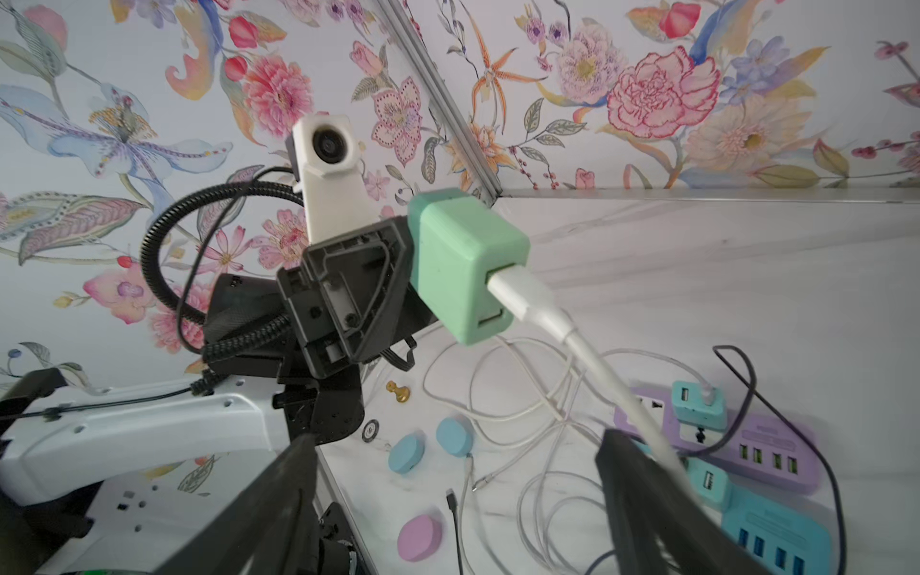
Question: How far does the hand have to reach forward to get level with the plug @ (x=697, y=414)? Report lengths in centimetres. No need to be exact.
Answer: 16 centimetres.

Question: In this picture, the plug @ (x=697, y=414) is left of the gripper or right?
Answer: Right.

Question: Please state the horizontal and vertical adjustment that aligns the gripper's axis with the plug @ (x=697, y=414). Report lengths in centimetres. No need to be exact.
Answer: 23 centimetres to the right / 16 centimetres down.

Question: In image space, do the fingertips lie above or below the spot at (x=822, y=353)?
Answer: Below.

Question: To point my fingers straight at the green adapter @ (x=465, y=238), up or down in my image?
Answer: Up.

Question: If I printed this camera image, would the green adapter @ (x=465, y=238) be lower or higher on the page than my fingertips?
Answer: Higher.

